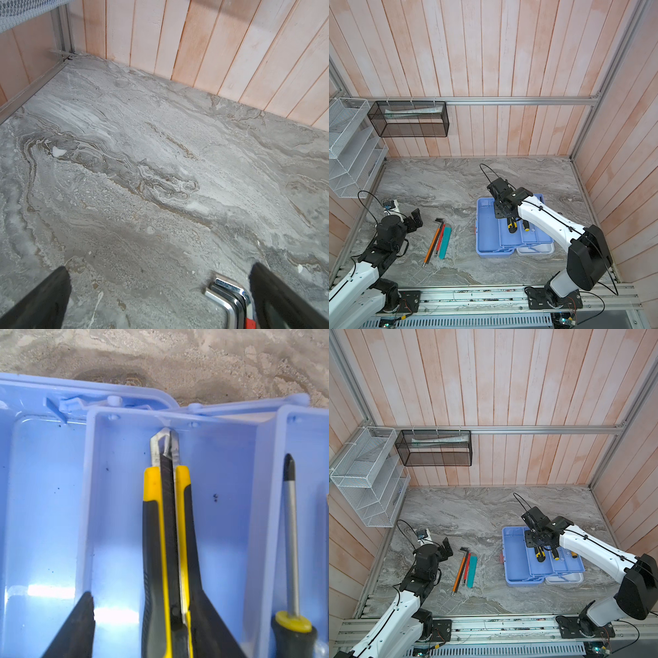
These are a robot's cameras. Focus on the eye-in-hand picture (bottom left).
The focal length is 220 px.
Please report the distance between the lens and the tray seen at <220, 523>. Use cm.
14.3
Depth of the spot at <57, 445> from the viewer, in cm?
20.0
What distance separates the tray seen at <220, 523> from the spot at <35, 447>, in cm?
17.6
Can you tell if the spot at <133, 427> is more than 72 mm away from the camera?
Yes.
